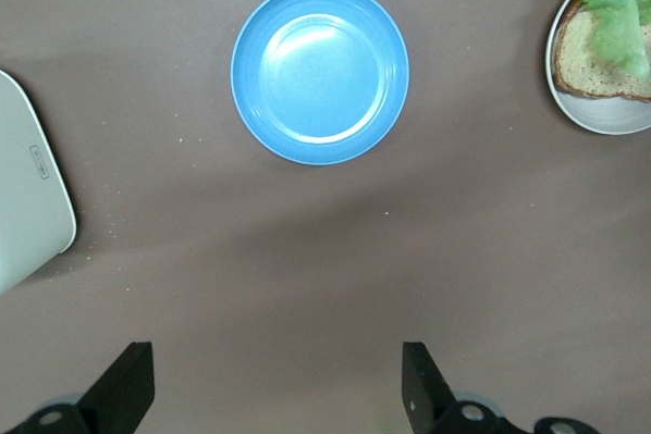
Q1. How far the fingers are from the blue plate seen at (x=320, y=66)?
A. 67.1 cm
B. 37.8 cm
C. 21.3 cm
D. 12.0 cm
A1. B

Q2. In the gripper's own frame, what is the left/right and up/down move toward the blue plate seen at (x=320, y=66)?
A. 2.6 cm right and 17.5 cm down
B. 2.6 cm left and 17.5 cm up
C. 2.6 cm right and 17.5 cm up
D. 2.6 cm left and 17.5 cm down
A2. C

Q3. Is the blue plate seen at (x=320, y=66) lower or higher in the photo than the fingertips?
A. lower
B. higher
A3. B

